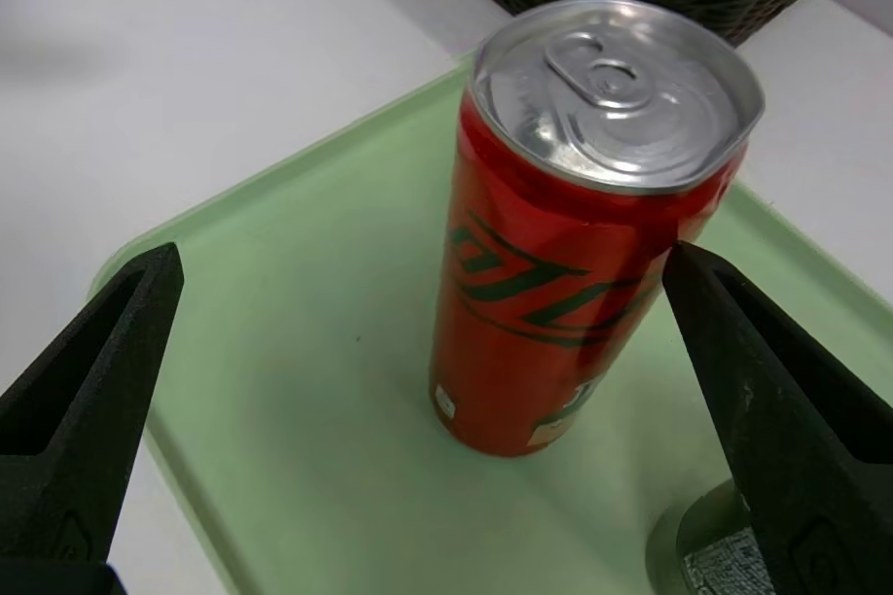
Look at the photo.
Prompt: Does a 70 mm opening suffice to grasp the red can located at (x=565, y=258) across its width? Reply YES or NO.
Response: YES

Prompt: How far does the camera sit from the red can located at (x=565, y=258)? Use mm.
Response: 130 mm

